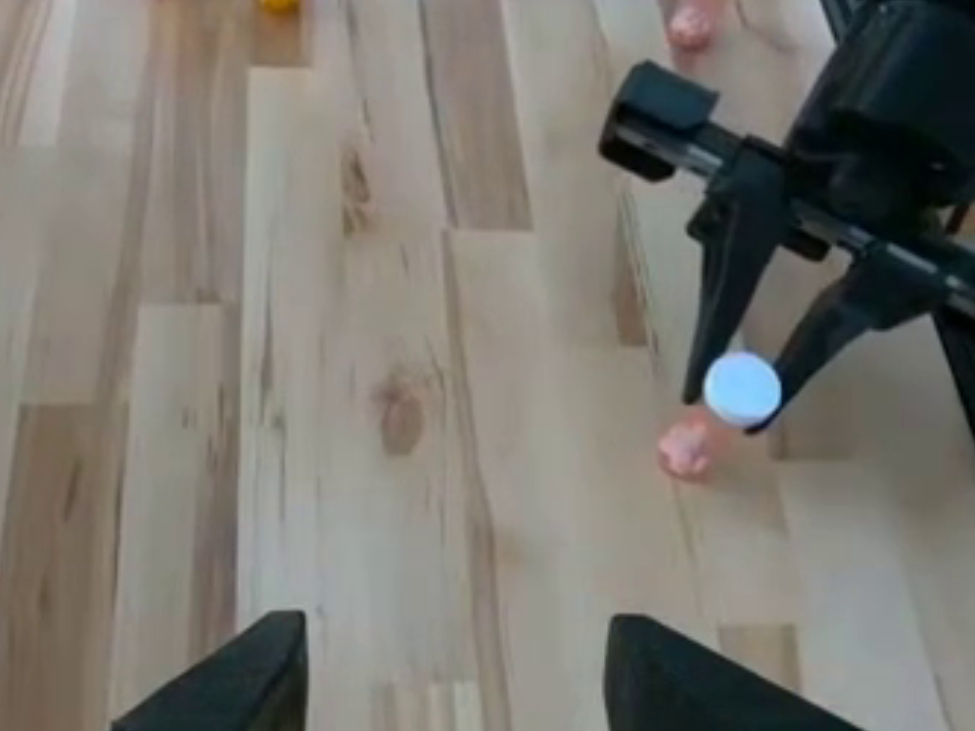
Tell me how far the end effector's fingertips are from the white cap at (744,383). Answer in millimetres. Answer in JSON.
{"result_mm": 263}
